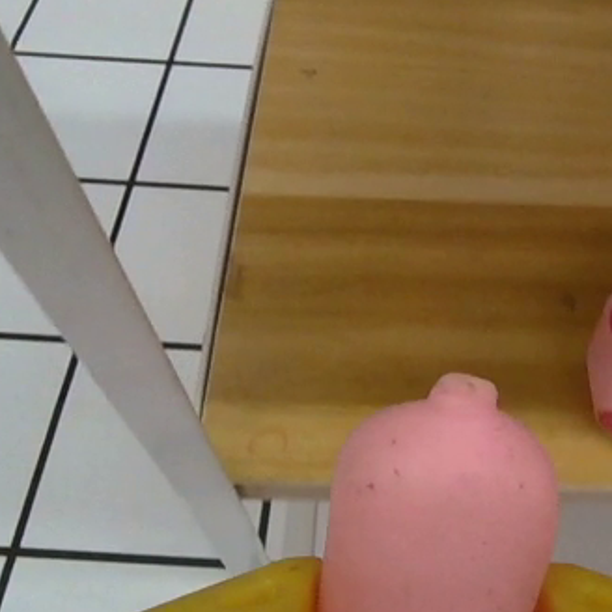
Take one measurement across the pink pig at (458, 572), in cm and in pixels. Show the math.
Physical span ≈ 2.4 cm
Edges: (321, 572), (545, 572)
Span in the image = 545 − 321 = 224 px
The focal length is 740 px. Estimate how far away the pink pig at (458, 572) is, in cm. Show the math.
Distance from the camera = focal length × physical span / span in the image = 740 × 2.4 / 224 = 7.9 cm
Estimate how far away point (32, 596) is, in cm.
29.0
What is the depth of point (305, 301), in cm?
17.7
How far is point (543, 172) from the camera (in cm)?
20.2
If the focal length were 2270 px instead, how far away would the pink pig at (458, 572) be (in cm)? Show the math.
Distance from the camera = focal length × physical span / span in the image = 2270 × 2.4 / 224 = 24.3 cm
